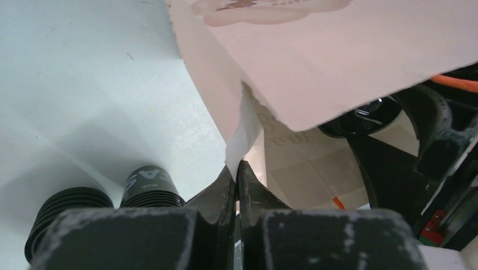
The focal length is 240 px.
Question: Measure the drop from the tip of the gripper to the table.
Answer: Roughly 22.7cm.

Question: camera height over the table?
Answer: Roughly 34.7cm.

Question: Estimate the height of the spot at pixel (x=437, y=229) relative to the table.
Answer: Roughly 30.6cm.

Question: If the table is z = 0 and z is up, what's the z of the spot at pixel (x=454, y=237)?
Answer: Roughly 31.2cm.

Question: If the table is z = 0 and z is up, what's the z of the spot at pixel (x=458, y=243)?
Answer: Roughly 31.4cm.

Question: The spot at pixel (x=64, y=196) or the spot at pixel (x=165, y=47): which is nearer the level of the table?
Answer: The spot at pixel (x=165, y=47).

